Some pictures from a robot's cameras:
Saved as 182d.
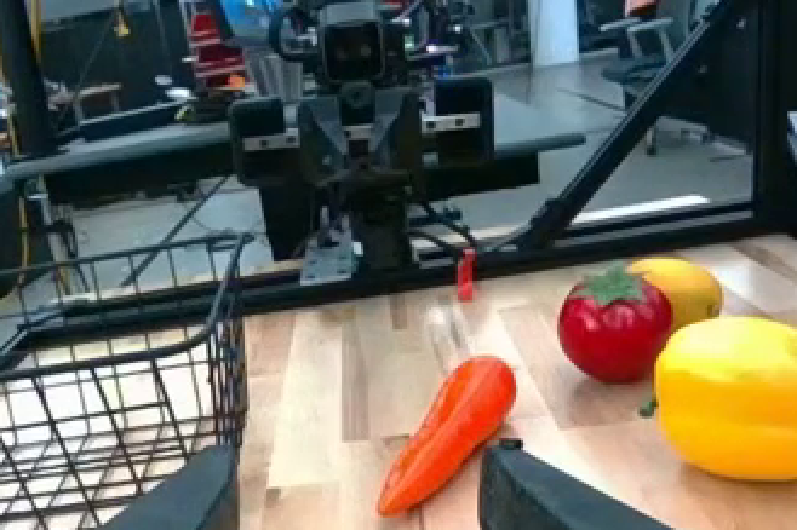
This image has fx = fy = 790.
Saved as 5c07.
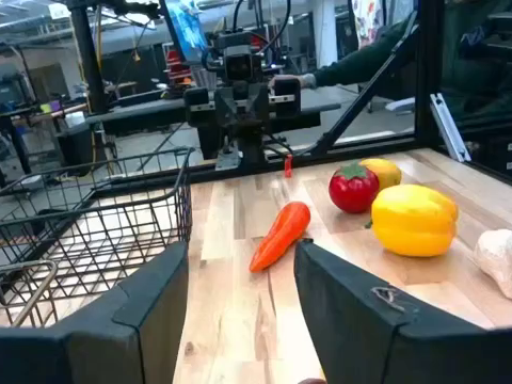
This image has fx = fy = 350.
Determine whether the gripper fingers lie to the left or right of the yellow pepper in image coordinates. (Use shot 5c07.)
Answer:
Left.
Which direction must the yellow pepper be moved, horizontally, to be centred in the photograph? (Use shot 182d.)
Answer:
Left.
